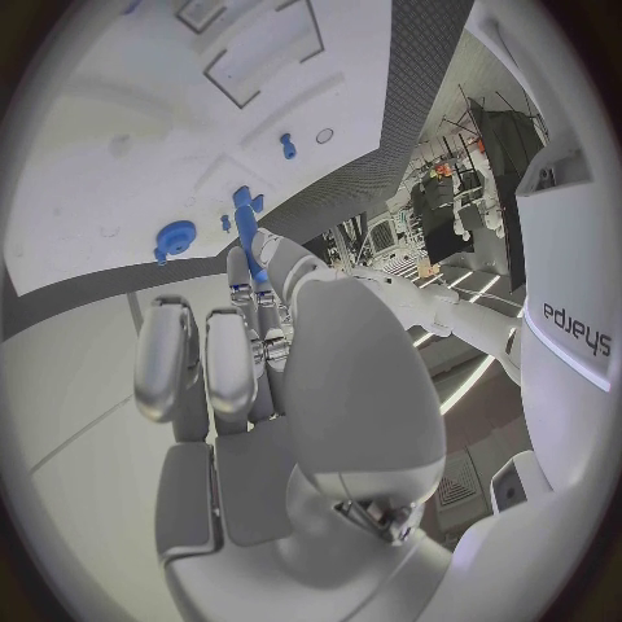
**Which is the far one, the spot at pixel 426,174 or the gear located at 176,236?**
the spot at pixel 426,174

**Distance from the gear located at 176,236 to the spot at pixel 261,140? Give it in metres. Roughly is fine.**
0.16 metres

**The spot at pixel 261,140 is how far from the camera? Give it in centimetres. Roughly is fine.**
14 centimetres

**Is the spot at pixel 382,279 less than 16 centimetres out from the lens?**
nope

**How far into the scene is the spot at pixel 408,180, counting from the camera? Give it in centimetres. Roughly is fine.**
149 centimetres

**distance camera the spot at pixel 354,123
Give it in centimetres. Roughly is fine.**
16 centimetres

